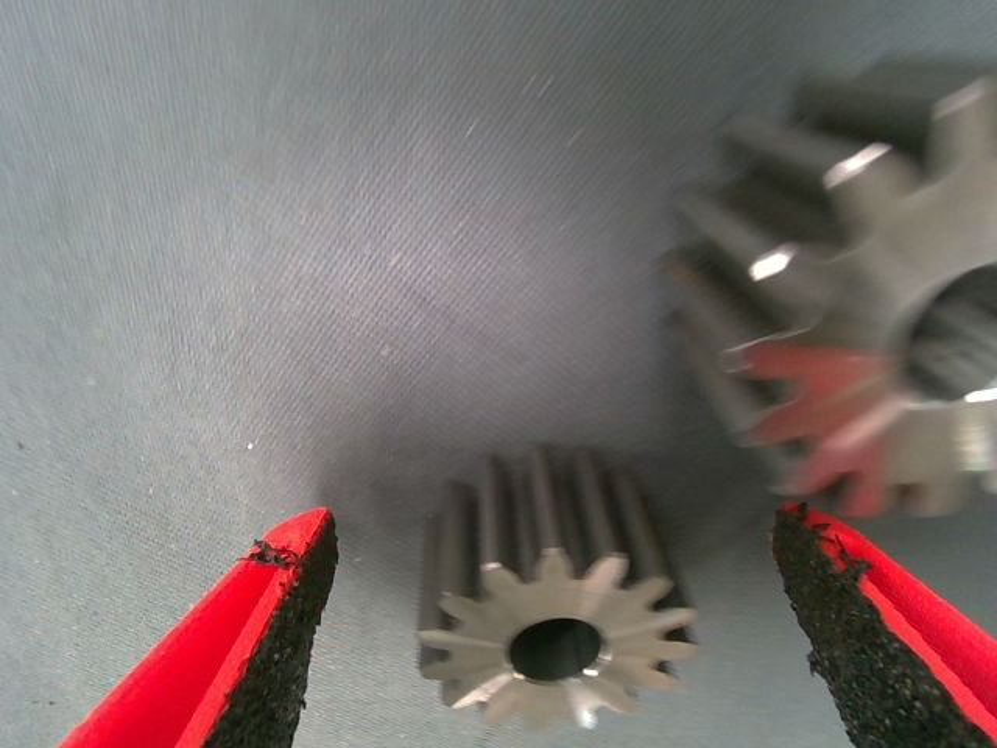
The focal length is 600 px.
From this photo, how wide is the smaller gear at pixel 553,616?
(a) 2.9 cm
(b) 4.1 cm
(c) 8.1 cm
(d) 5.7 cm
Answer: (b) 4.1 cm
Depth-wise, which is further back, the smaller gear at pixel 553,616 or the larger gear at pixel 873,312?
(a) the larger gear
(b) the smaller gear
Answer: (b) the smaller gear
